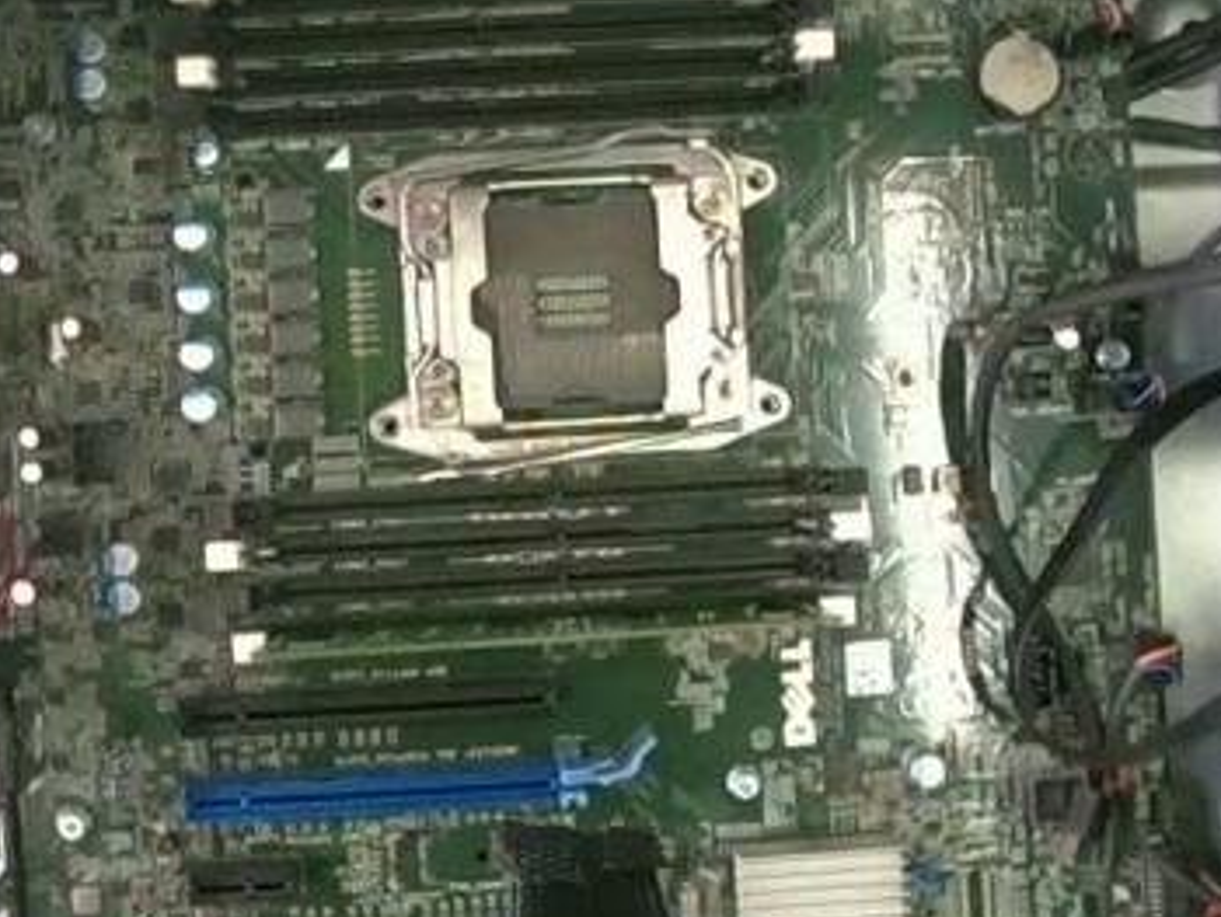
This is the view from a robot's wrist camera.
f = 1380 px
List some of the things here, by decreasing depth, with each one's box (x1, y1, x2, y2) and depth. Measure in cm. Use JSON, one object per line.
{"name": "silver CPU socket", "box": [359, 139, 788, 464], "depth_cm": 34.4}
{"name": "black memory slot", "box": [209, 70, 816, 136], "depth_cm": 34.4}
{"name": "black memory slot", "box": [237, 457, 869, 530], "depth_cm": 34.3}
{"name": "black expansion slot", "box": [185, 854, 307, 903], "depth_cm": 33.8}
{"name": "blue expansion slot", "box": [185, 729, 656, 826], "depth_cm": 33.7}
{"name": "black memory slot", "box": [178, 673, 558, 736], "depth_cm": 33.4}

